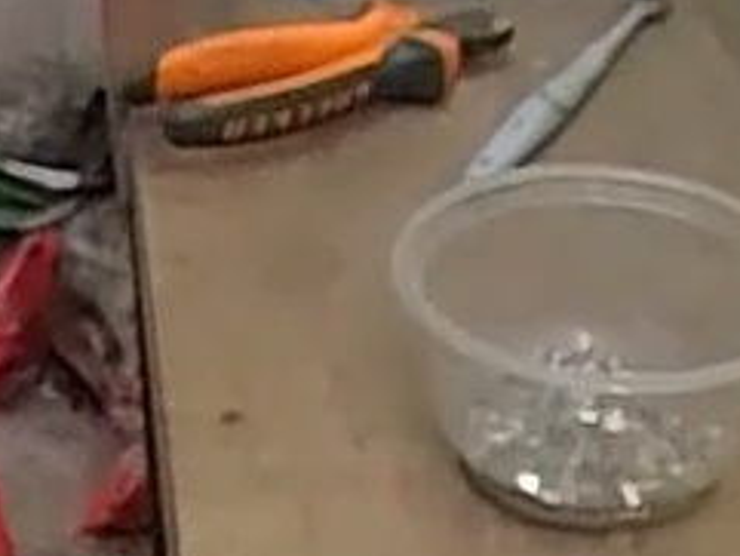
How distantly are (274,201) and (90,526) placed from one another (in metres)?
0.927

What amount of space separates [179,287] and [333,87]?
0.106 m

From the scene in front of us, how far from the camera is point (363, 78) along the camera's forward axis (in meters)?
0.742

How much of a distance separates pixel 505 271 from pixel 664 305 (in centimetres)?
4.8

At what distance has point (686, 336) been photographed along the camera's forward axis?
0.609 metres

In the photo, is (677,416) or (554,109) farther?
(554,109)

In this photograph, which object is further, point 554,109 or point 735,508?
point 554,109

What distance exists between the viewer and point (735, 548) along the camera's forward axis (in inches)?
21.85

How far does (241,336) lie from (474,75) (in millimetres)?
176

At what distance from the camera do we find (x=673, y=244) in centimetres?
60.1

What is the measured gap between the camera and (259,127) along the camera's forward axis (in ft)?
2.365

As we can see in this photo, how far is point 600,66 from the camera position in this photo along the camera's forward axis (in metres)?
0.779

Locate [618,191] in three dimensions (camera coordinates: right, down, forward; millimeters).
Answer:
(73, -25, 603)

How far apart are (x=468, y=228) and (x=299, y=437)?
0.258 feet

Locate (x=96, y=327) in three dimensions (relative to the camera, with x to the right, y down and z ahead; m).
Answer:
(-0.219, 0.040, 1.675)

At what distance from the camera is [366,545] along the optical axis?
568 millimetres

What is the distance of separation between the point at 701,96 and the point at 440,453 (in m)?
0.239

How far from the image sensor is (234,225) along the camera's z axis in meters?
0.691

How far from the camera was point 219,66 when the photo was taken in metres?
0.759

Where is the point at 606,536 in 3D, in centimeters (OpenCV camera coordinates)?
(6.5, 7.1, 56.6)

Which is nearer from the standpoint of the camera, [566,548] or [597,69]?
[566,548]
